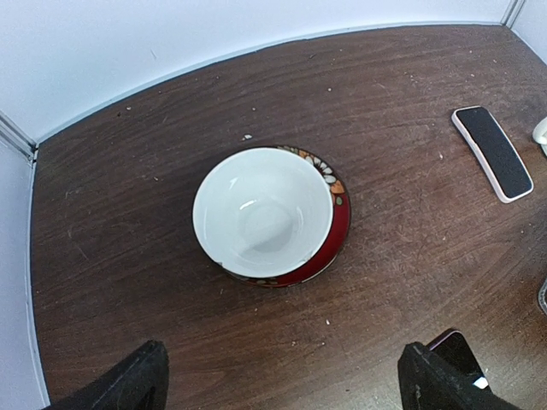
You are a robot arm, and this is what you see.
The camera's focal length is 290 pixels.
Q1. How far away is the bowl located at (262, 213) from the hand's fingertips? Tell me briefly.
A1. Around 19.8 cm, I'd say.

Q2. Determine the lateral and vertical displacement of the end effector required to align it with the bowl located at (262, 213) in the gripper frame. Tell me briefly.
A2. Go 2.1 cm left and 3.0 cm down.

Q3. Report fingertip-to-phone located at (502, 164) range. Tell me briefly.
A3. Around 38.8 cm, I'd say.

